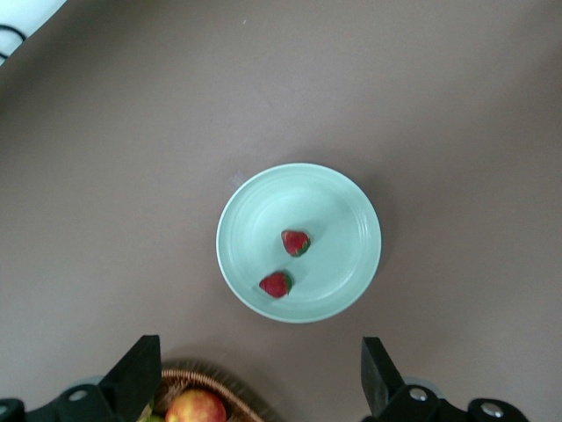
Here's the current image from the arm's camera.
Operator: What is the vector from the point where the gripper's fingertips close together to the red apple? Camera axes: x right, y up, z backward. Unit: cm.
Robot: -9.8, -17.7, -25.3
